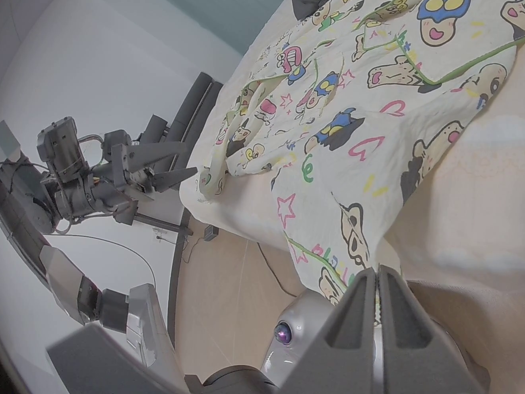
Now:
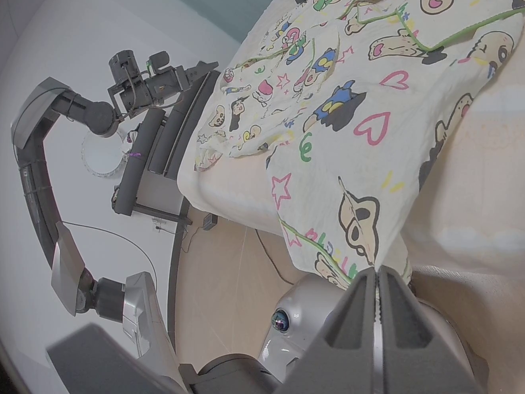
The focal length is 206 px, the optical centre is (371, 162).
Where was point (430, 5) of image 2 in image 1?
[431, 36]
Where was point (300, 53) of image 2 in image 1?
[302, 73]
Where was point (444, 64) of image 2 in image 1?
[437, 93]
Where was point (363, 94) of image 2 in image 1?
[361, 119]
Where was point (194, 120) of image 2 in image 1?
[196, 131]
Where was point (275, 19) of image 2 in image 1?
[276, 35]
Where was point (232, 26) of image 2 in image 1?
[233, 36]
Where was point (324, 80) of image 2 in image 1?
[325, 104]
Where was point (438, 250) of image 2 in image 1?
[433, 268]
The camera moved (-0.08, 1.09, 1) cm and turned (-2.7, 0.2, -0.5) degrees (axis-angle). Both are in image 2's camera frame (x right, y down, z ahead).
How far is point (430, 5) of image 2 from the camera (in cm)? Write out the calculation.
In image 1: (431, 36)
Lens distortion: too large to triangulate
Estimated depth ≈ 12.2 cm
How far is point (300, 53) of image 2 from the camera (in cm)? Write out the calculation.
In image 1: (302, 73)
Lens distortion: too large to triangulate
Estimated depth ≈ 22.9 cm
